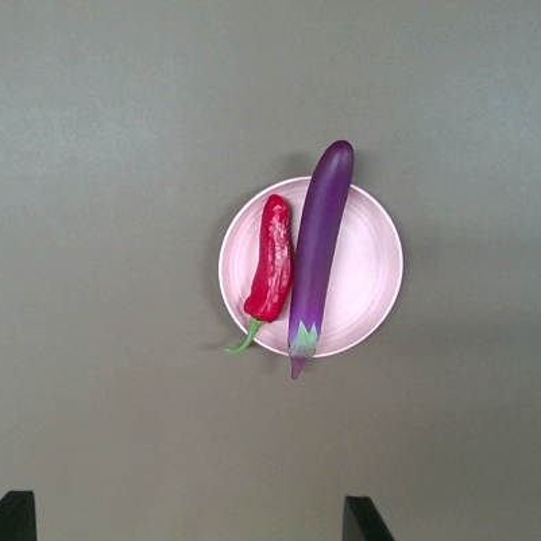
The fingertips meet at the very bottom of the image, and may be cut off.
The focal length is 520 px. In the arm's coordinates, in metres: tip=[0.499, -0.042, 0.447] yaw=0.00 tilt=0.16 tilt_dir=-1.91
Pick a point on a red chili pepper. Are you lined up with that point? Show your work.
Red chili pepper: pixel (274, 275)
Where the gripper would land: (233, 294)
Offset right in the image ≈ 0.045 m
Offset up in the image ≈ 0.024 m
Image right, in the arm's axes = (cos(yaw), sin(yaw)) = (cos(0.00), sin(0.00)) = (1.000, 0.000)
Image up, in the arm's axes = (-sin(yaw), cos(yaw)) = (0.000, 1.000)
Move = offset right × image right + offset up × image up = 0.045 × (1.000, 0.000) + 0.024 × (0.000, 1.000) = (0.045, 0.024) m
Goal = tip + move = (0.499, -0.042) + (0.045, 0.024) = (0.544, -0.018) m
Length of the move = √(0.045² + 0.024²) = 0.051 m
Lined up (within 0.02 m)? 0.051 ≥ 0.02, so no
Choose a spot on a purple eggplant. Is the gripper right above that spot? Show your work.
Purple eggplant: pixel (328, 192)
Where the gripper would land: (233, 294)
Offset right in the image ≈ 0.096 m
Offset up in the image ≈ 0.108 m
Image right, in the arm's axes = (cos(yaw), sin(yaw)) = (cos(0.00), sin(0.00)) = (1.000, 0.000)
Image up, in the arm's axes = (-sin(yaw), cos(yaw)) = (0.000, 1.000)
Move = offset right × image right + offset up × image up = 0.096 × (1.000, 0.000) + 0.108 × (0.000, 1.000) = (0.096, 0.108) m
Goal = tip + move = (0.499, -0.042) + (0.096, 0.108) = (0.595, 0.066) m
Length of the move = √(0.096² + 0.108²) = 0.144 m
Lined up (within 0.02 m)? 0.144 ≥ 0.02, so no
